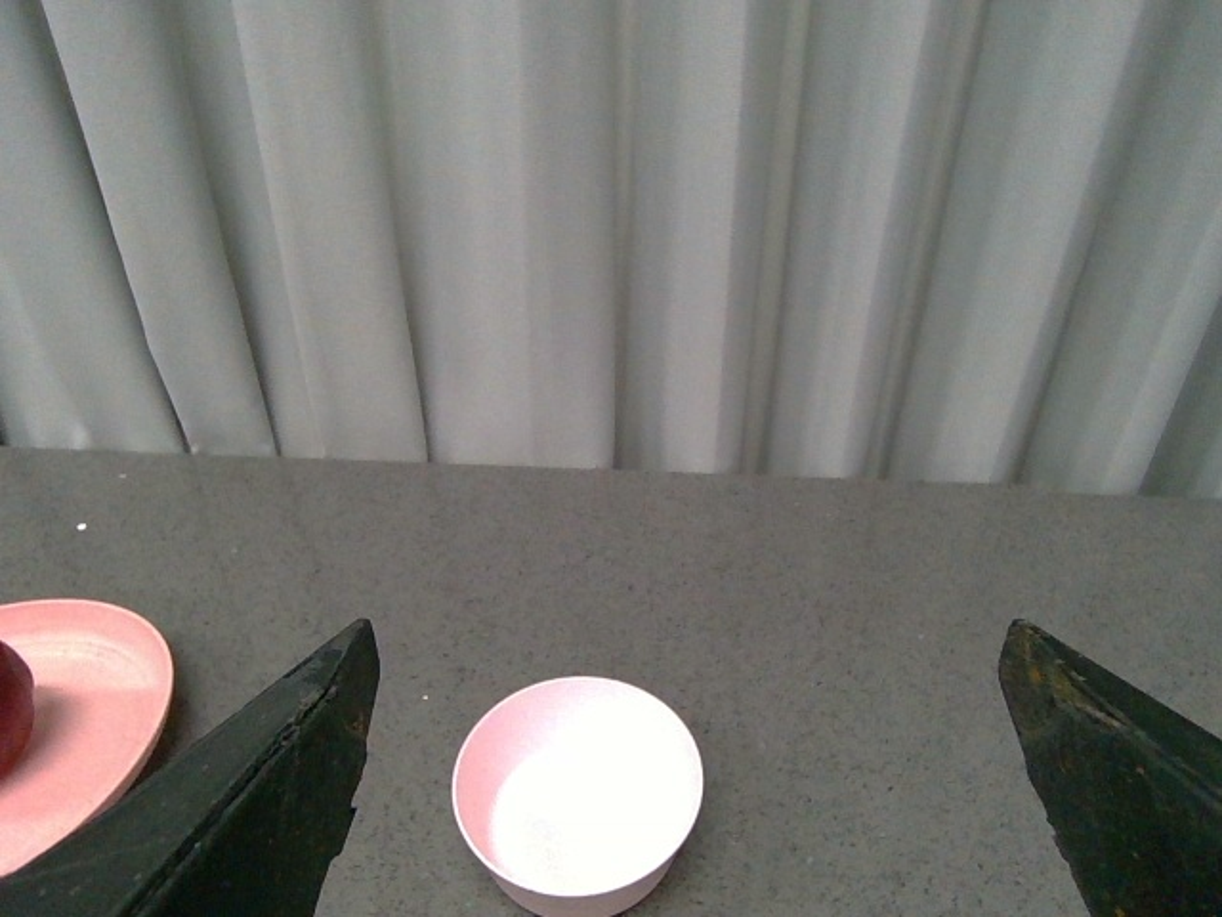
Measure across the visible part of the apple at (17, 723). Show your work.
Real size ≈ 6.0 cm
Opposite edges: (17, 654), (17, 761)
Apparent size = 761 - 654 = 107 px
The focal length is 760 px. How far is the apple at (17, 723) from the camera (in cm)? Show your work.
Depth = focal length × real size / apparent size = 760 × 6.0 / 107 = 42.6 cm
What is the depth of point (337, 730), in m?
0.09
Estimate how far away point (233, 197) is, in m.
0.60
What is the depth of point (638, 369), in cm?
67.8
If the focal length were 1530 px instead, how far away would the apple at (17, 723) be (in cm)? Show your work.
Depth = focal length × real size / apparent size = 1530 × 6.0 / 107 = 85.8 cm
